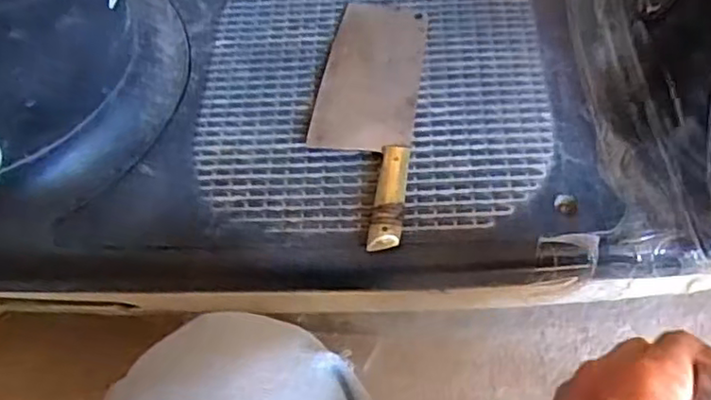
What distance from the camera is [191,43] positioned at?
0.53m

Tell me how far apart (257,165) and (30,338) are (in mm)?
445

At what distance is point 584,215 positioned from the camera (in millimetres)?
424

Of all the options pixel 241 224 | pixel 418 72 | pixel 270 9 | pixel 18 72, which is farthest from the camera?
pixel 270 9

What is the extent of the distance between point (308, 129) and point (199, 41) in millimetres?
134

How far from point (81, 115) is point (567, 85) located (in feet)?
1.13

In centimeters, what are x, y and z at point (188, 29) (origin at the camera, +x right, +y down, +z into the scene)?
(-13.6, -13.9, 53.8)

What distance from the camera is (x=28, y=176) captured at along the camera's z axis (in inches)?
17.86

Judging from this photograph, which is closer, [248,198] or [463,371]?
[248,198]

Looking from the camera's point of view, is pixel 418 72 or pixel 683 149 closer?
pixel 683 149

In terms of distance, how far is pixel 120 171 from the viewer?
1.544 feet

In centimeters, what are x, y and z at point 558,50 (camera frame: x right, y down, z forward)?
(15.6, -11.5, 49.0)

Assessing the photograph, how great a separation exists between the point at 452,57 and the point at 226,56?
0.18 m

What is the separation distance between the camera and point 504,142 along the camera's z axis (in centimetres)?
45.4

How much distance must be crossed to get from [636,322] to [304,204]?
1.435 ft

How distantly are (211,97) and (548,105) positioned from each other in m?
0.25

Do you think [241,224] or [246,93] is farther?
[246,93]

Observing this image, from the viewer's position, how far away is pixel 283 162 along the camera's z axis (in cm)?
46.7

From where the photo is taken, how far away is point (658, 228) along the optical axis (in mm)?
405

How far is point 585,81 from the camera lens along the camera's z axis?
18.48 inches

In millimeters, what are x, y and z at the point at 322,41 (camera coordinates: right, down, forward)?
(-26, -126, 518)

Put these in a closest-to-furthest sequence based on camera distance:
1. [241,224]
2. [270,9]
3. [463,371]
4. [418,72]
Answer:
[241,224] → [418,72] → [270,9] → [463,371]

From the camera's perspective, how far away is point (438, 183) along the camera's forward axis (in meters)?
0.44
